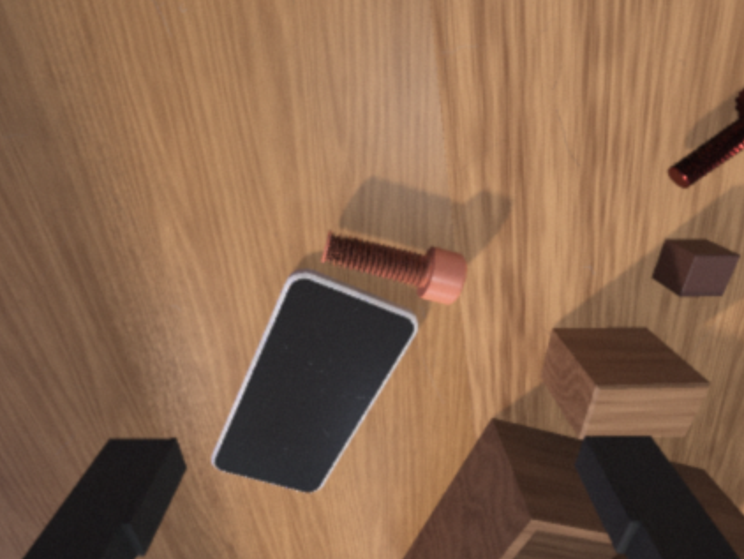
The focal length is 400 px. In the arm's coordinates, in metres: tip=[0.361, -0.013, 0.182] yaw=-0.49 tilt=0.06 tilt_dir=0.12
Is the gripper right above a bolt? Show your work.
Bolt: at (395, 263)
Spot straight below the gripper: (370, 270)
Offset right in the picture ≈ 0.012 m
Offset up in the picture ≈ 0.004 m
Picture right, in the arm's axes = (cos(yaw), sin(yaw)) = (cos(-0.49), sin(-0.49)) = (0.882, -0.471)
Picture up, in the arm's axes = (-sin(yaw), cos(yaw)) = (0.471, 0.882)
Move = offset right · picture right + offset up · picture up = 0.012 · (0.882, -0.471) + 0.004 · (0.471, 0.882) = (0.012, -0.002) m
New position = tip + move = (0.361, -0.013) + (0.012, -0.002) = (0.373, -0.015) m
Distance to move = √(0.012² + (-0.002)²) = 0.012 m
Lined up (within 0.02 m)? 0.012 < 0.02, so yes
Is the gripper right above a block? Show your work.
Block: at (621, 383)
Spot straight below the gripper: (370, 270)
Offset right in the picture ≈ 0.111 m
Offset up in the picture ≈ -0.045 m
Picture right, in the arm's axes = (cos(yaw), sin(yaw)) = (cos(-0.49), sin(-0.49)) = (0.882, -0.471)
Picture up, in the arm's axes = (-sin(yaw), cos(yaw)) = (0.471, 0.882)
Move = offset right · picture right + offset up · picture up = 0.111 · (0.882, -0.471) + (-0.045) · (0.471, 0.882) = (0.077, -0.092) m
New position = tip + move = (0.361, -0.013) + (0.077, -0.092) = (0.438, -0.105) m
Distance to move = √(0.077² + (-0.092)²) = 0.120 m
Lined up (within 0.02 m)? 0.120 ≥ 0.02, so no
